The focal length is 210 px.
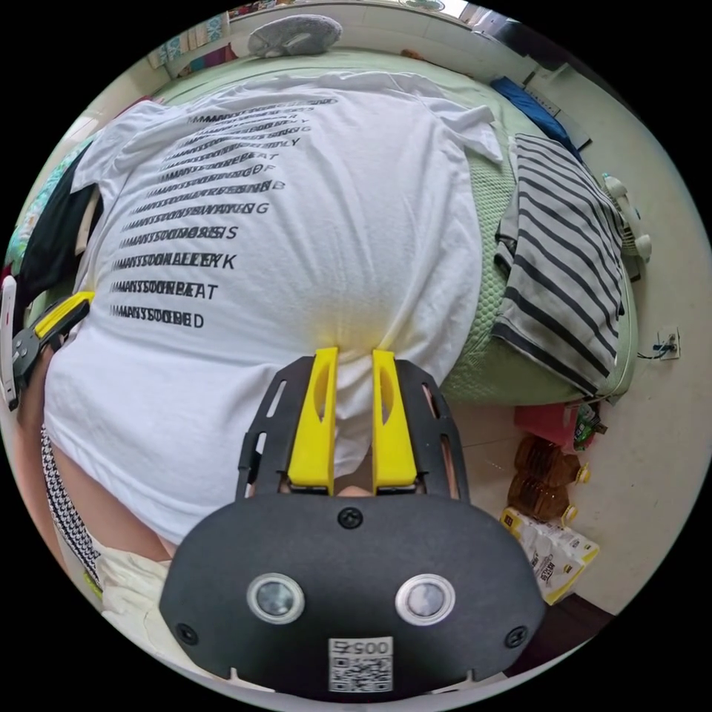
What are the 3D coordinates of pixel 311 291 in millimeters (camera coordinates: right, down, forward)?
(-30, -45, 127)

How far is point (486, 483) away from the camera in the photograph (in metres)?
0.651

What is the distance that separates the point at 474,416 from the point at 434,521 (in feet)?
2.482

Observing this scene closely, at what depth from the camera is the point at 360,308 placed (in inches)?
5.10

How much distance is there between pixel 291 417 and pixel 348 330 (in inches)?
2.88

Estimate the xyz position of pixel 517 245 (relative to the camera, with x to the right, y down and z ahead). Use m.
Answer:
(0.143, -0.104, 0.134)

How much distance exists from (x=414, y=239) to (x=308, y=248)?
75 millimetres

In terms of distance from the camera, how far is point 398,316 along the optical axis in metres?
0.131

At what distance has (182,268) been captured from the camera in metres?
0.117

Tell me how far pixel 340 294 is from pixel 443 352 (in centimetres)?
8.4

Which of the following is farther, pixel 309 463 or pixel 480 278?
pixel 480 278

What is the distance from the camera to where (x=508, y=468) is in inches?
26.18

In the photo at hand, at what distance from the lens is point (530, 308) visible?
0.474 ft

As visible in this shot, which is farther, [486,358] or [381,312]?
[486,358]

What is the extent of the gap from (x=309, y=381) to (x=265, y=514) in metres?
0.059

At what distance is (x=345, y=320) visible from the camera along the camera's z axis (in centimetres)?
13.1

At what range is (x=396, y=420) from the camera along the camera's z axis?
0.077 m

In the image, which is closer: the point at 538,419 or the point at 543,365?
the point at 543,365

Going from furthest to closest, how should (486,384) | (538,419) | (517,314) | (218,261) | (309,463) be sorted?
(538,419) > (486,384) > (517,314) > (218,261) > (309,463)

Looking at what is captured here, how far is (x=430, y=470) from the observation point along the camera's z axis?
0.060 meters

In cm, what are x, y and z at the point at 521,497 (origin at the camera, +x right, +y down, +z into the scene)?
(72.1, 60.0, 61.5)

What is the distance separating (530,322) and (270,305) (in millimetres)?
219

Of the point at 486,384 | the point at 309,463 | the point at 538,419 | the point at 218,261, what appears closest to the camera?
the point at 309,463
